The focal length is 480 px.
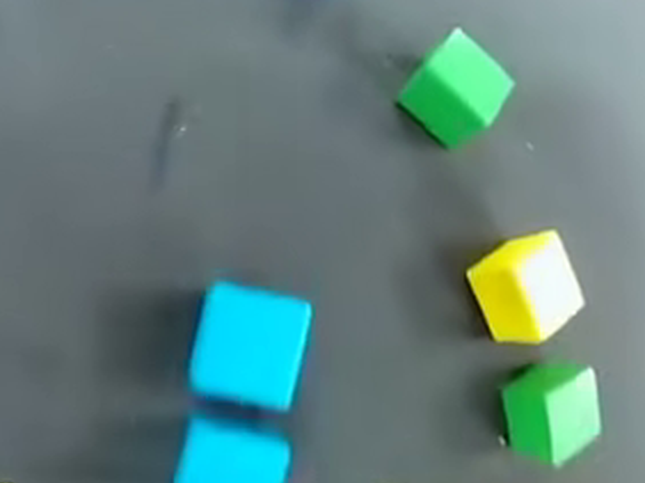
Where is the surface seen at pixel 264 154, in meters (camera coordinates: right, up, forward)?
(-0.020, 0.032, 0.173)

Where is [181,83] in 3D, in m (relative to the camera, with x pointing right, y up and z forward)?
(-0.049, 0.060, 0.169)

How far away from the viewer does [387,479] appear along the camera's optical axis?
0.169 meters

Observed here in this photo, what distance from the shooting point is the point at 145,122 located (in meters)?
0.163

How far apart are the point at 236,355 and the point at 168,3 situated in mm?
141

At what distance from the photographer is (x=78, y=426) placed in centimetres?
14.1

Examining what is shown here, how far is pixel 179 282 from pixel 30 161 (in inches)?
2.81

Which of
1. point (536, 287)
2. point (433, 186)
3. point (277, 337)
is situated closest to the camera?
point (277, 337)

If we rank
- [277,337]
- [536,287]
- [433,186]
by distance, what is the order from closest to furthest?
[277,337] → [536,287] → [433,186]

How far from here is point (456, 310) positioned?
186 mm

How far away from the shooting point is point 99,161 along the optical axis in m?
0.156

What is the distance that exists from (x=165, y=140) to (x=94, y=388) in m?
0.091

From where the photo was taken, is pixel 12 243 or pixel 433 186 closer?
pixel 12 243

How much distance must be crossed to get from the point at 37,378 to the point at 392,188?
5.81 inches

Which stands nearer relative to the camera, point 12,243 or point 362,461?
point 12,243

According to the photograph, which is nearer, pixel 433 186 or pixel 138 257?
pixel 138 257

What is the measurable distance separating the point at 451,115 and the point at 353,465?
0.442 ft

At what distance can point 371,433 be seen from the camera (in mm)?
170

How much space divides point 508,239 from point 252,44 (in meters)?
0.130

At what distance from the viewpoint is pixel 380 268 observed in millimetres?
179

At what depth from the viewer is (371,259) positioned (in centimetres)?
17.8

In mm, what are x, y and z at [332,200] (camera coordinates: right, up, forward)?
(4, 15, 177)

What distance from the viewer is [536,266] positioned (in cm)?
16.3
